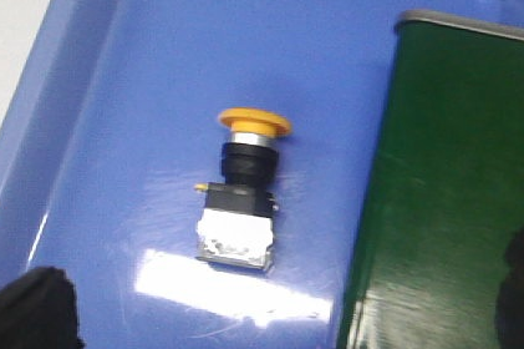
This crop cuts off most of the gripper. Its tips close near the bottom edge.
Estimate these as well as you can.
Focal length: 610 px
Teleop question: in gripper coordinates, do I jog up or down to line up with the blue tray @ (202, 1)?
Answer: up
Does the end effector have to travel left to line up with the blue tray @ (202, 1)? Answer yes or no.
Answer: Yes.
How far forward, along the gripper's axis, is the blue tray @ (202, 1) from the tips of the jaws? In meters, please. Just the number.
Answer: 0.262
